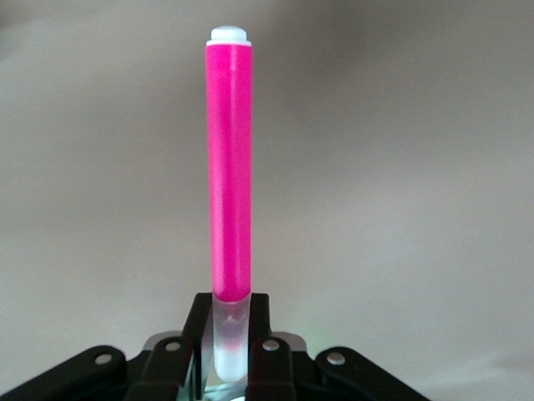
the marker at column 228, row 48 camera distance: 12.3 cm
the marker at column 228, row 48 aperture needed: 1.5 cm
